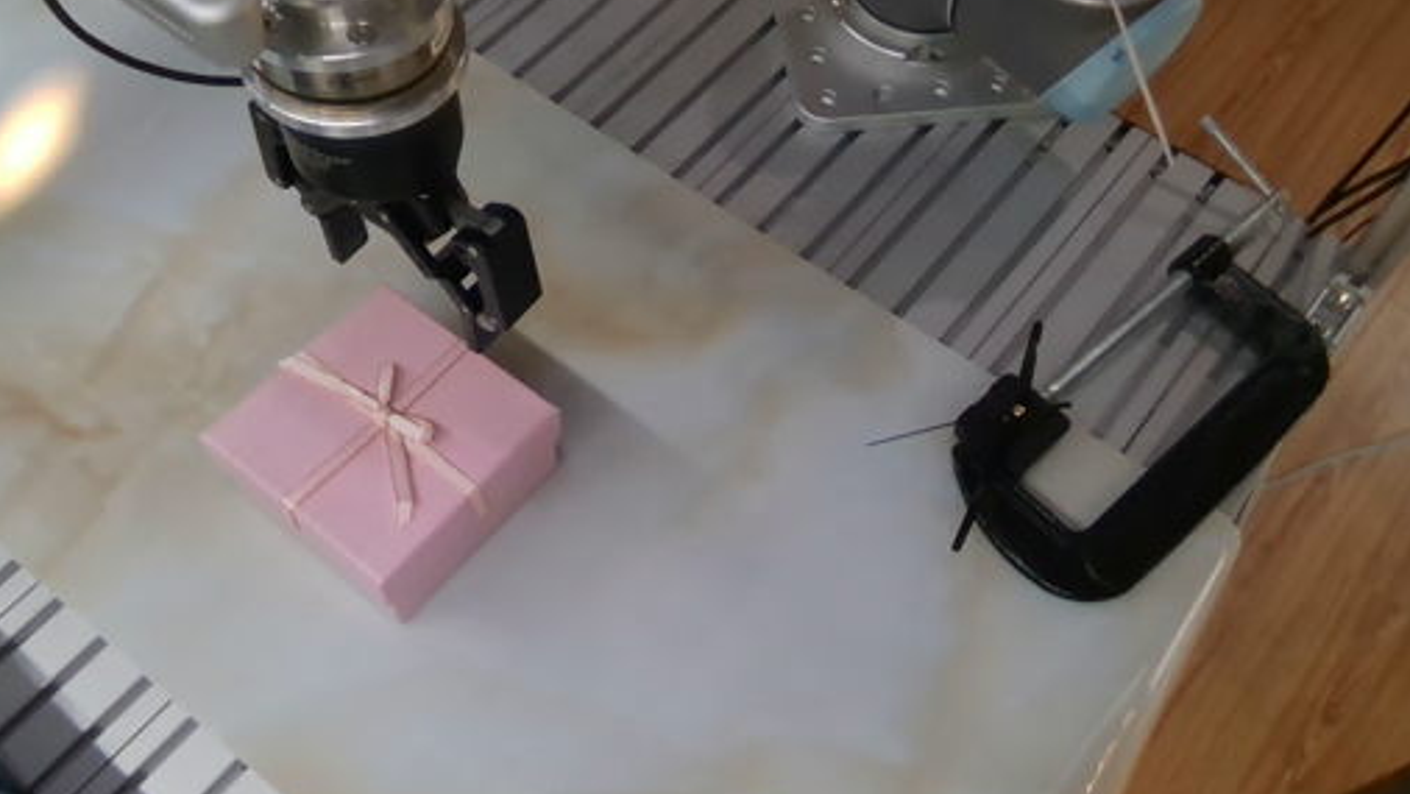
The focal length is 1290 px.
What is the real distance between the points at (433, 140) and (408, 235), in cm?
5.6
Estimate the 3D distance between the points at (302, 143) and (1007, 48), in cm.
57.2
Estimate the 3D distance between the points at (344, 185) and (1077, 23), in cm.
54.1
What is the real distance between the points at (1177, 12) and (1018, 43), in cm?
10.3
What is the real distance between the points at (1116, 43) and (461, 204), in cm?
51.1
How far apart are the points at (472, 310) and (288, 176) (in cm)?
11.5
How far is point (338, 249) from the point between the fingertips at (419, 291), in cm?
4.6
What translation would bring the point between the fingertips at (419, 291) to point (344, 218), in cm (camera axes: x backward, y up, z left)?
1.0, 3.5, 3.6
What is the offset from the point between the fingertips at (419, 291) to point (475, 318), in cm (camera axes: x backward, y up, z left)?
4.3, -1.7, -3.4
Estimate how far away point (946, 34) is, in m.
0.993
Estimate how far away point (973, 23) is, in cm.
91.7
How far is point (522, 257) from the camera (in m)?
0.564
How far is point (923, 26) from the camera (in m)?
0.985
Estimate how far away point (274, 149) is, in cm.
59.8
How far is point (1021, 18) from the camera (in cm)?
87.4
